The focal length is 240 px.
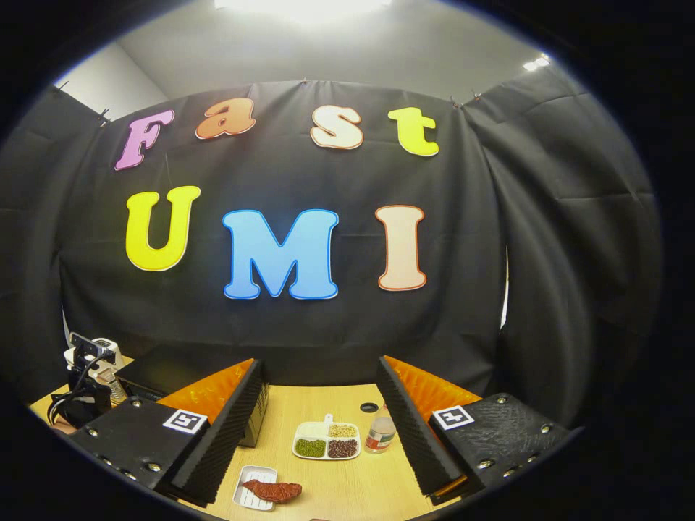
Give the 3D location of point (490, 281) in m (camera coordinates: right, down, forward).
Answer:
(0.498, 0.075, 0.687)

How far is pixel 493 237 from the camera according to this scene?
689 millimetres

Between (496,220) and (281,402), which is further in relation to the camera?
(496,220)

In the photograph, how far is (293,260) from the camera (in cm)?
62.4

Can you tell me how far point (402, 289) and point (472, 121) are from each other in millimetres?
860

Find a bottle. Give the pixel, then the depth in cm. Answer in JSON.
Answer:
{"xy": [383, 434], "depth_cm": 32.3}

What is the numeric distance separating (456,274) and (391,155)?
49.0cm

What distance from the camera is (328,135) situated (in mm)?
657

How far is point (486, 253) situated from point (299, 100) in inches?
35.25

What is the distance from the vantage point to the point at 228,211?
0.58 metres

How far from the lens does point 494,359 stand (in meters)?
0.64

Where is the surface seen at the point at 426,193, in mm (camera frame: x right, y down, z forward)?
(268, -249, 709)

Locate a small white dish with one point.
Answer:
(246, 496)

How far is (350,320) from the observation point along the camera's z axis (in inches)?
25.57

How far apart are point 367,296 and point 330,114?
0.71 meters

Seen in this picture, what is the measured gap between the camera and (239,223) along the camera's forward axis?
593 mm

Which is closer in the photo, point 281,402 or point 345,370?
point 281,402

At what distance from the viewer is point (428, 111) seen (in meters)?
0.74

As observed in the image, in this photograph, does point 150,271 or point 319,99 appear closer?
point 150,271
